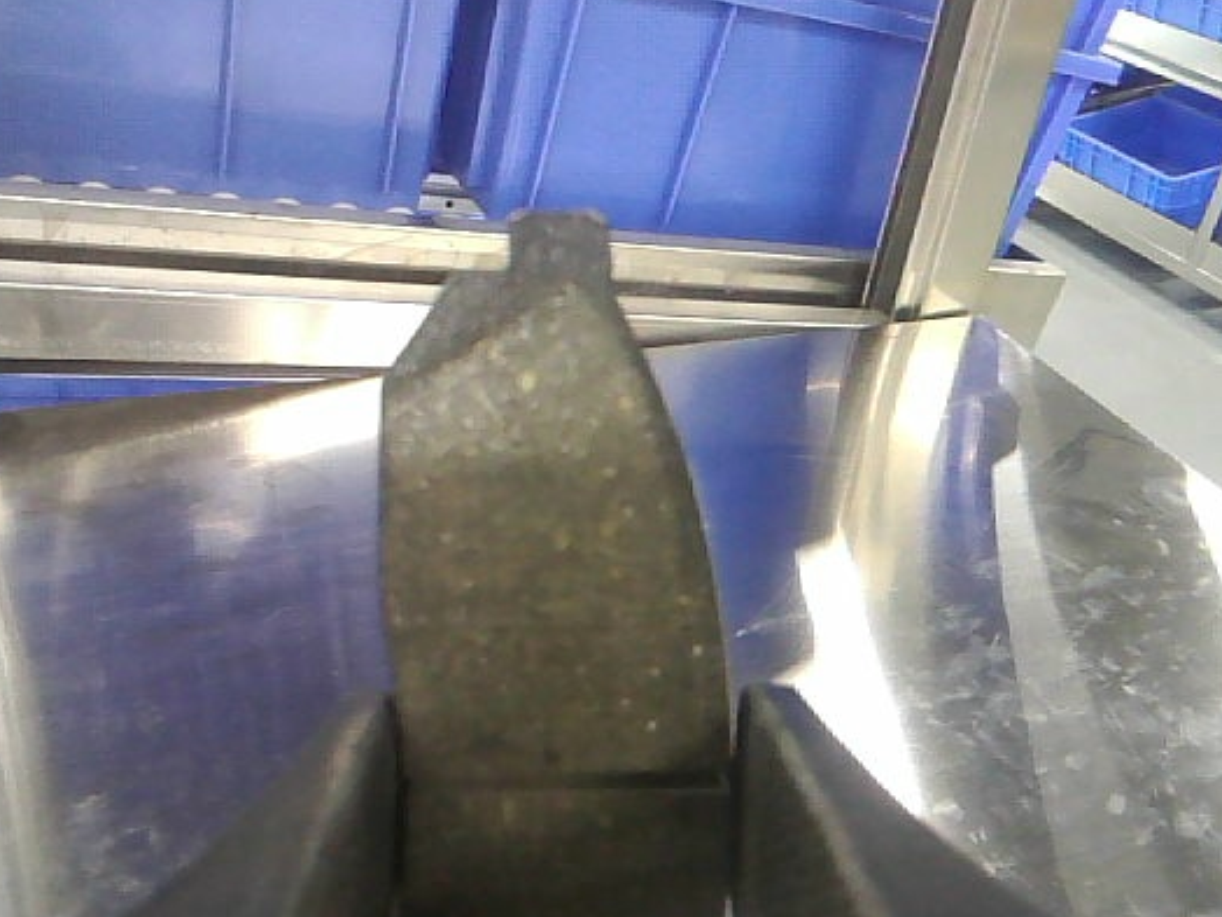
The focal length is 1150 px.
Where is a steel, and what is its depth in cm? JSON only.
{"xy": [1001, 26], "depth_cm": 66.2}
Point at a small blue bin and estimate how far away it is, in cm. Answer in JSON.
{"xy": [255, 82], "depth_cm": 66.4}
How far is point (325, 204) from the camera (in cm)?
72.0
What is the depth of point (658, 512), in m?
0.108
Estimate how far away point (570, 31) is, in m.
0.670
